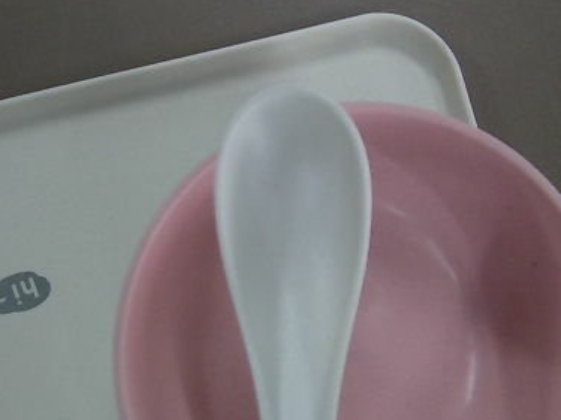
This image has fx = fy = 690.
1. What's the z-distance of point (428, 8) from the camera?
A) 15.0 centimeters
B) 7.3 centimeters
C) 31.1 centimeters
C) 31.1 centimeters
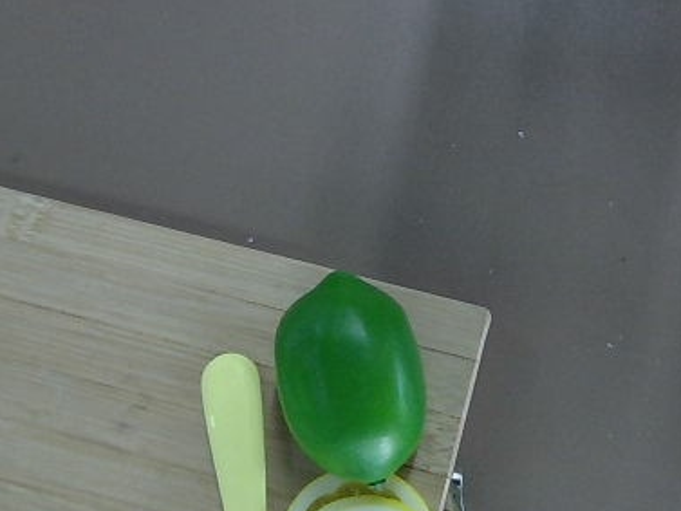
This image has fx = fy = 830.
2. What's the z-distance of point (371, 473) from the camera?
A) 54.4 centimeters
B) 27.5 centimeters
B) 27.5 centimeters
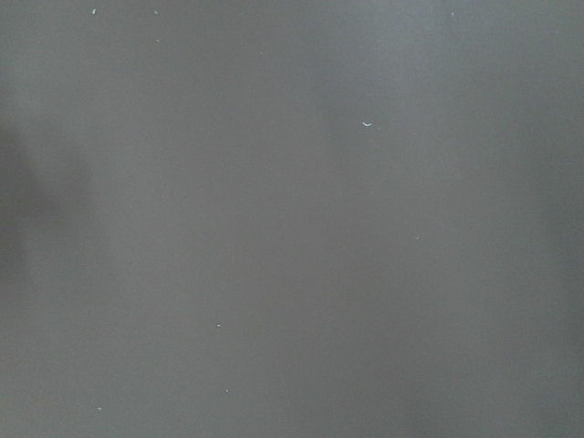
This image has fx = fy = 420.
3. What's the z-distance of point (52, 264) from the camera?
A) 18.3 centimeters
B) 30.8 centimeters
B) 30.8 centimeters
